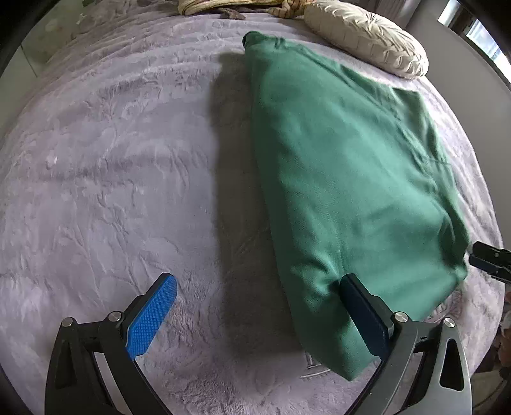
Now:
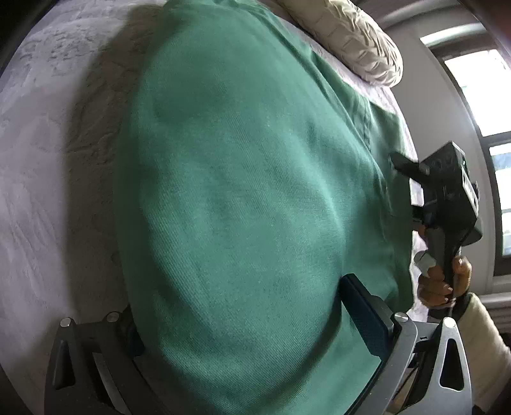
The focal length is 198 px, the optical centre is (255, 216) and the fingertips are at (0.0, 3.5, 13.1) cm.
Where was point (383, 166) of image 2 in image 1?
[413, 128]
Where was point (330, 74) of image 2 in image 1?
[355, 77]
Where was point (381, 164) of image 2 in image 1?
[412, 127]
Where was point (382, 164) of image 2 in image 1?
[412, 127]
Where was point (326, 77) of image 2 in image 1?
[354, 79]
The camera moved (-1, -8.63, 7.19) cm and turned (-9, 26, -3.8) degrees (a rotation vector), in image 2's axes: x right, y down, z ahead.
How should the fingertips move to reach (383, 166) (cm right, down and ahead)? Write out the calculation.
Match in image 1: (413, 128)
Lens distortion: too large to triangulate
Depth by eye ≈ 17.7 cm
Right of the camera ≈ 13.9 cm
Down from the camera ≈ -5.5 cm
Offset = (right, down, depth) − fingertips = (13.9, -5.5, 17.7) − (0.0, 3.5, 13.1) = (13.9, -9.0, 4.6) cm
Would the fingertips close on that exact spot? no
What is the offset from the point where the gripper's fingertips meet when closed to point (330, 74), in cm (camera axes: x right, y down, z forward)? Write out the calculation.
Match in image 1: (355, 77)
Lens distortion: too large to triangulate
Depth by eye ≈ 14.4 cm
Right of the camera ≈ 7.2 cm
Down from the camera ≈ -13.7 cm
Offset = (right, down, depth) − fingertips = (7.2, -13.7, 14.4) − (0.0, 3.5, 13.1) = (7.2, -17.2, 1.3) cm
Would the fingertips close on that exact spot? no
